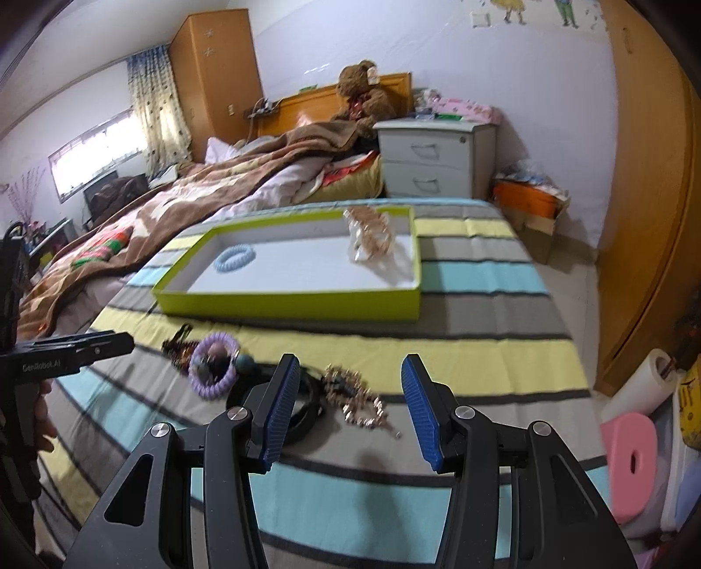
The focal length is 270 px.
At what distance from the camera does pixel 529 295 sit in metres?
0.20

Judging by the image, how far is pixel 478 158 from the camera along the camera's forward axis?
2.654 ft

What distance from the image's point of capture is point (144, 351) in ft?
0.71

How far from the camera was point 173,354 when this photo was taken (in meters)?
0.20

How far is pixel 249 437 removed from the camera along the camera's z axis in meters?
0.07

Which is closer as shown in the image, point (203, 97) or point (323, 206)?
point (323, 206)

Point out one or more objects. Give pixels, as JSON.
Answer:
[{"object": "gold-coloured chain", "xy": [357, 396]}]

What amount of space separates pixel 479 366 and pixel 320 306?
0.411 ft

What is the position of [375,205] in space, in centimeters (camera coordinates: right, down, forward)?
(4.2, -13.8, 40.1)

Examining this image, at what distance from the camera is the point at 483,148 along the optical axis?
83.8 cm

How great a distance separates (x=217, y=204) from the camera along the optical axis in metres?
0.76

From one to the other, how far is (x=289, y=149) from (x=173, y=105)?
6.734 feet

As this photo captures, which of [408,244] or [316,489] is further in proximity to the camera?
[408,244]

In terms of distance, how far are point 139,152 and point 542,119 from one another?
317.4 cm

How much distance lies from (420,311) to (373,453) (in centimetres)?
11.8

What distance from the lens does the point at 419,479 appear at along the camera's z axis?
0.376 ft

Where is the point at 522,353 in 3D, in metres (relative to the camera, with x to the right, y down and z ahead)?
(0.124, 0.042, 0.160)

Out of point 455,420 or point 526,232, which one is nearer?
point 455,420
